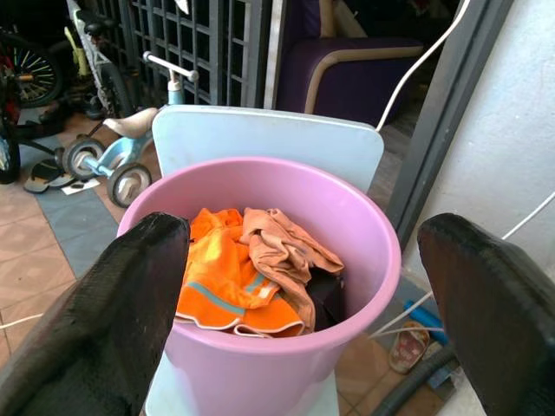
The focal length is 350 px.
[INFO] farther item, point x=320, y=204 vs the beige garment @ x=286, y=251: point x=320, y=204
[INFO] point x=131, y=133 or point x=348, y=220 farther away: point x=131, y=133
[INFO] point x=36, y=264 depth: 42.1 inches
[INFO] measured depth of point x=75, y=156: 53.0 inches
